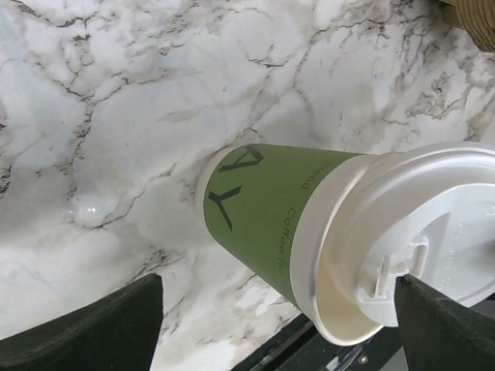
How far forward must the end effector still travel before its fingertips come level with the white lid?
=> In the pointing direction, the distance still to close between the jaws and the white lid is 0.016 m.
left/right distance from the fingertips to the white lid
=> Laterally, the white lid lies away from the gripper tips by 0.058 m right.
